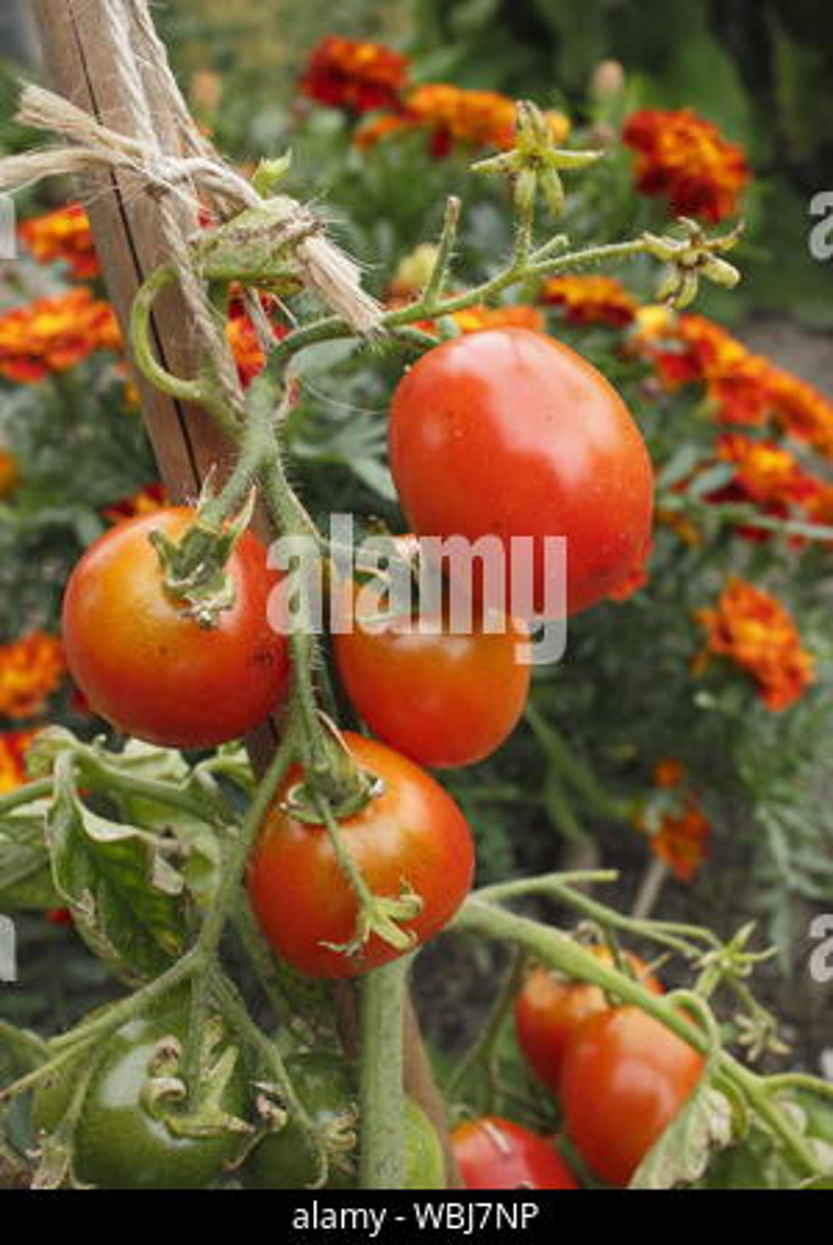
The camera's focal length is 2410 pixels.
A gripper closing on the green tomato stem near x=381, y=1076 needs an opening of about 1.0cm.
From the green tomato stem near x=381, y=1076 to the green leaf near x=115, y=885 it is 7.6cm.
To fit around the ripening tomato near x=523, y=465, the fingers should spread 4.7cm.
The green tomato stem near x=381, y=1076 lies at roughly 55.2cm from the camera.
